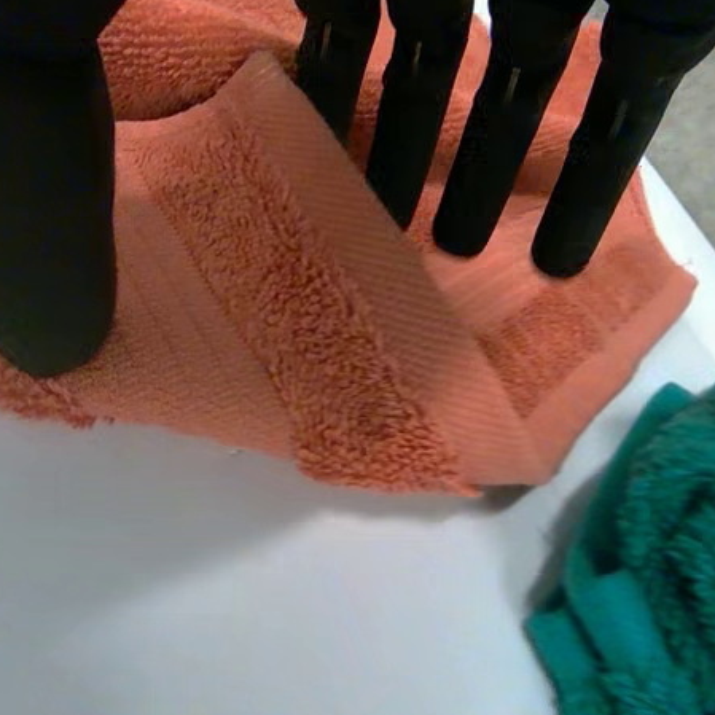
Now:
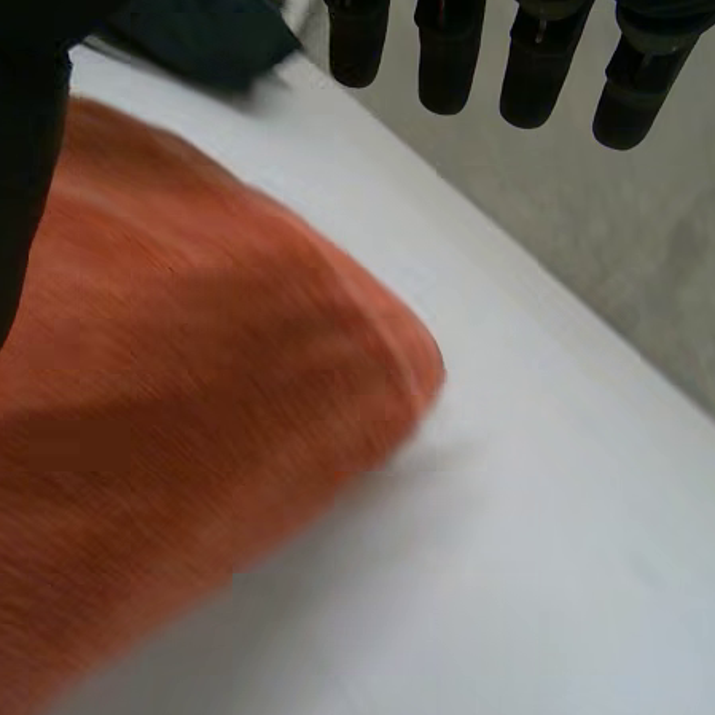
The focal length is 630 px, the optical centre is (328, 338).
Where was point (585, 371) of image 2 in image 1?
out of view
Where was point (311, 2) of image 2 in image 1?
out of view
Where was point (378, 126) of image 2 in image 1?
out of view
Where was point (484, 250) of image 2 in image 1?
out of view
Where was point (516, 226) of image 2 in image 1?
out of view
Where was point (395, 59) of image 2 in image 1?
out of view
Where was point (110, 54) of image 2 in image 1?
out of view
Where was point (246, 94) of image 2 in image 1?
out of view
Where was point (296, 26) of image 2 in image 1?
out of view
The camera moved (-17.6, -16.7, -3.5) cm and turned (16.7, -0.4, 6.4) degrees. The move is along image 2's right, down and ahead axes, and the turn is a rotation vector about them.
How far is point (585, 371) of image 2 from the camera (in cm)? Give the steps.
Same point in image 1: out of view, so can't triangulate
Depth by eye ~ 49.2 cm
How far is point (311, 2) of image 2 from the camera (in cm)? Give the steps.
Same point in image 1: out of view, so can't triangulate
Depth by eye ~ 87.3 cm
